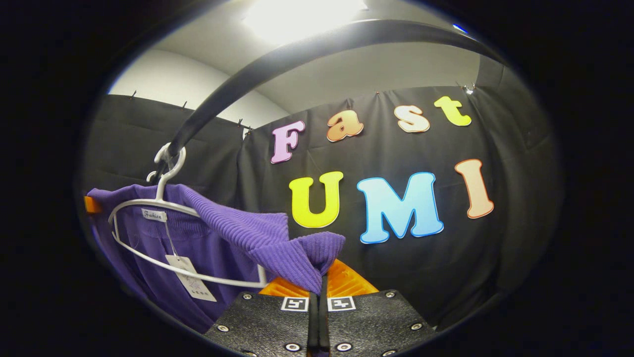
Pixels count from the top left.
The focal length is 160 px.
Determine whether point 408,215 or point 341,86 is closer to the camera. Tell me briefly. Point 408,215, I think.
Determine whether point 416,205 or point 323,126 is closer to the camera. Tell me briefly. Point 416,205, I think.
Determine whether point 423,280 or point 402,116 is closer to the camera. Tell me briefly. Point 423,280, I think.
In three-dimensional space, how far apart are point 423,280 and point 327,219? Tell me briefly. I get 23.2 inches.
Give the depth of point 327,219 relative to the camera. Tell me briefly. About 30.3 inches from the camera.
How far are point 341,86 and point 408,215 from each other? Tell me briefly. roughly 101.0 inches
